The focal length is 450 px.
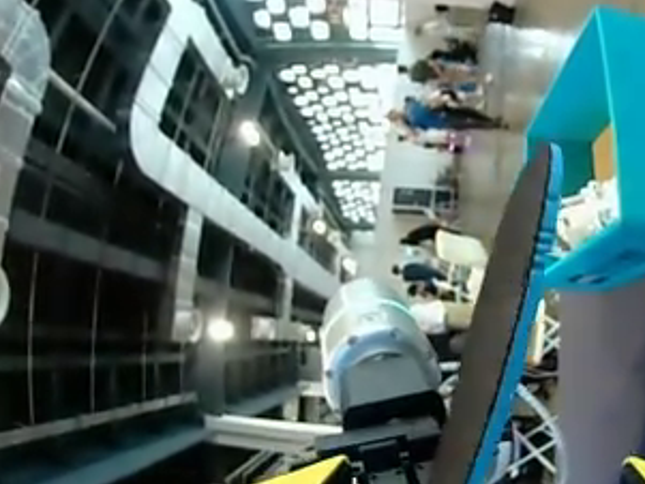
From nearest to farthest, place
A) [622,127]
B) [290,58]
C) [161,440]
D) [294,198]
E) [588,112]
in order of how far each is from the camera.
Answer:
1. [622,127]
2. [588,112]
3. [161,440]
4. [290,58]
5. [294,198]

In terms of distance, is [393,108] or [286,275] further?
[286,275]

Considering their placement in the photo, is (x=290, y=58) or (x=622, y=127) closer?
(x=622, y=127)

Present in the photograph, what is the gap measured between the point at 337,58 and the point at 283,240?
3.208m

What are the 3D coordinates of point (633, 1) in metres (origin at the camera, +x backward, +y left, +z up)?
(-1.921, -1.627, 1.522)

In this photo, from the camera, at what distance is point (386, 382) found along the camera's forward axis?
0.285m

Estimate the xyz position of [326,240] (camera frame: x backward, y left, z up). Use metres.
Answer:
(-8.013, -0.074, 0.019)

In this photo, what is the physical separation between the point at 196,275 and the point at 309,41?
4180 millimetres

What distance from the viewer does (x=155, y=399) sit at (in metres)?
6.253

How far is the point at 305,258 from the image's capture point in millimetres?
7990

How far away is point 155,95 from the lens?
572.3 centimetres

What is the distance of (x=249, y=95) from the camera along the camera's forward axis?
7686 mm

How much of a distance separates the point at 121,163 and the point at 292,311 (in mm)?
4086

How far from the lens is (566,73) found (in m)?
0.566

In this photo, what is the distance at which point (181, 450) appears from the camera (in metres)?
6.254

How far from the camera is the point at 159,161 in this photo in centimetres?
597.8

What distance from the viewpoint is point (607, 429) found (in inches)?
22.43

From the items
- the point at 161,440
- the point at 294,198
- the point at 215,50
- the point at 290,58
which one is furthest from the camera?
the point at 294,198

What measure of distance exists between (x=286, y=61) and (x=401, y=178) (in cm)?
296.1

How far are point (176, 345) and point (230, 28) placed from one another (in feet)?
16.840

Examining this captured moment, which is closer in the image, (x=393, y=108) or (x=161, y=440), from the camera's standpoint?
(x=161, y=440)

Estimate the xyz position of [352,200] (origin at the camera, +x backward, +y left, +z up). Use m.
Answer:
(-7.993, -0.515, 0.731)

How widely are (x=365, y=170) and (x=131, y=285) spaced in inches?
168.92
